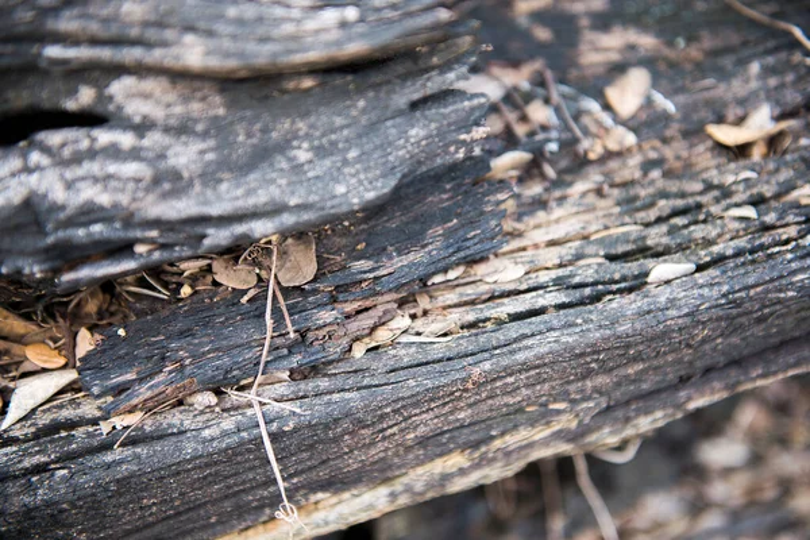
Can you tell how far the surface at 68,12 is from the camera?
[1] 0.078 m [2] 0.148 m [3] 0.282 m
3
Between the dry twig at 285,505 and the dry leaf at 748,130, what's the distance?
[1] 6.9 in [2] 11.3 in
2
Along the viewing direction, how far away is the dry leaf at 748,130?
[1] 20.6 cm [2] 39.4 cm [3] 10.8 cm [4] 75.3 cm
2
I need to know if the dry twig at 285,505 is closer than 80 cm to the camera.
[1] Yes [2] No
1
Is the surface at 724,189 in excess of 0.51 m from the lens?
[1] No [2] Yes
1
